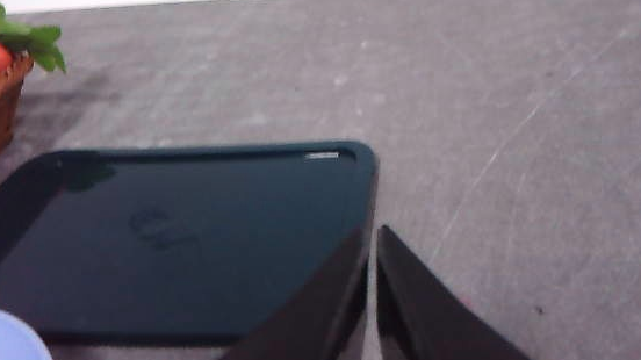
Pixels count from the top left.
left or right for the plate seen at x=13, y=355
left
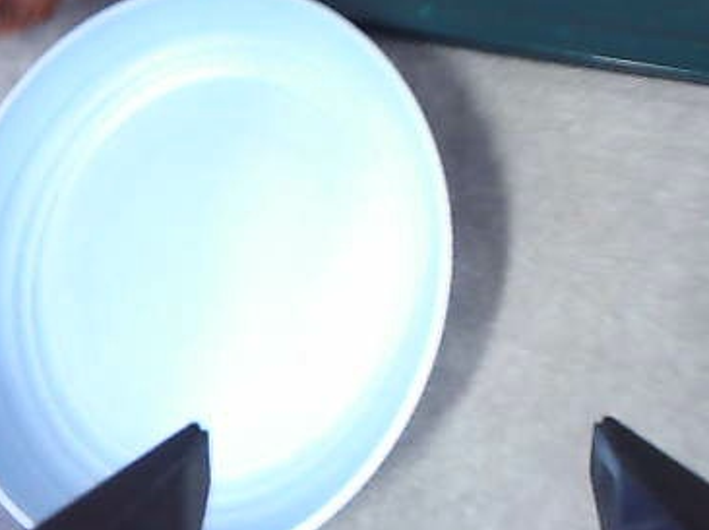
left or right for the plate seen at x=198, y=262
left
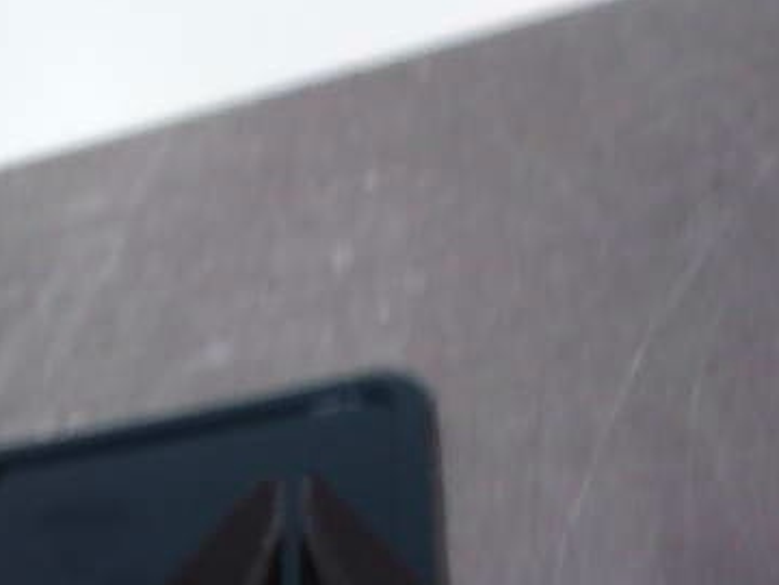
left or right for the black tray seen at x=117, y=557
left
